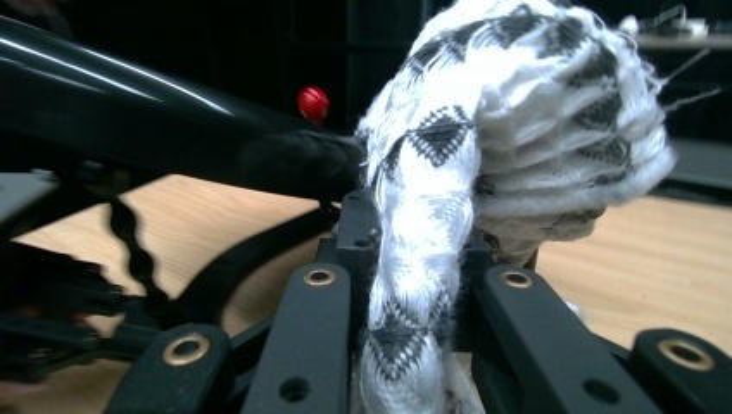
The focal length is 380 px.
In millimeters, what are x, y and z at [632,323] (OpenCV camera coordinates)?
(208, 91, 290)

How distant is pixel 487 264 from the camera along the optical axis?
0.081 meters

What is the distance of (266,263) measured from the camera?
1.265 feet

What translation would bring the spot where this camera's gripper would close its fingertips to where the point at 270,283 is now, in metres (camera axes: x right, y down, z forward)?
(-0.099, 0.067, 0.244)

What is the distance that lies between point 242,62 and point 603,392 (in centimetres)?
161.1

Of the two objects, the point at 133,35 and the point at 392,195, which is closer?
the point at 392,195

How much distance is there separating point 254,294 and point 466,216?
30.8 centimetres

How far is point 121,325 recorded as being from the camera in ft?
0.698

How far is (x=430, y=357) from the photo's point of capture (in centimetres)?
6.6

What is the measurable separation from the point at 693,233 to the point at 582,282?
0.167m

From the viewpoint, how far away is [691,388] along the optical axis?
1.99 inches

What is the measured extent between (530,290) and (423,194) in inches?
1.07

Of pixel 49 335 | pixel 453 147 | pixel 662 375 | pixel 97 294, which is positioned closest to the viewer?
pixel 662 375

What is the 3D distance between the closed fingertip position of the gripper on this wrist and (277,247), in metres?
0.303

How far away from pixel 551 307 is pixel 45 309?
268 mm

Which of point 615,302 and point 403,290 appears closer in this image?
point 403,290

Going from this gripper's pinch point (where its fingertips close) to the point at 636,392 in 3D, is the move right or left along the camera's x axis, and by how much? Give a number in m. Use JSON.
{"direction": "right", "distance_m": 0.026}

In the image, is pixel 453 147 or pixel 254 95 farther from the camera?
pixel 254 95

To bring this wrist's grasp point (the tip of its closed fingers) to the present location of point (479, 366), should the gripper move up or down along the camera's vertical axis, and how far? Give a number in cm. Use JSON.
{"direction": "down", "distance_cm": 2.6}

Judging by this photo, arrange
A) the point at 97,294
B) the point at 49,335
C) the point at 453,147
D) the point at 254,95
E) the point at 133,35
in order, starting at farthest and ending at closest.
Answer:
the point at 254,95 > the point at 133,35 > the point at 97,294 > the point at 49,335 > the point at 453,147

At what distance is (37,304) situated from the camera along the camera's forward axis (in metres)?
0.214

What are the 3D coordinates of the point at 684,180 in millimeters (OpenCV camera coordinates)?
(1228, -102, 1432)

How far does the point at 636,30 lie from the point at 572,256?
1.042m

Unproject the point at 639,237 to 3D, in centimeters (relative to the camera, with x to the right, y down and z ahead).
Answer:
(28.8, 3.2, 39.2)

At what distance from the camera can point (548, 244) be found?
0.389 metres

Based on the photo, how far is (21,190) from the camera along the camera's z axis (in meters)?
0.179

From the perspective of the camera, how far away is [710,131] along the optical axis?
130.2 centimetres
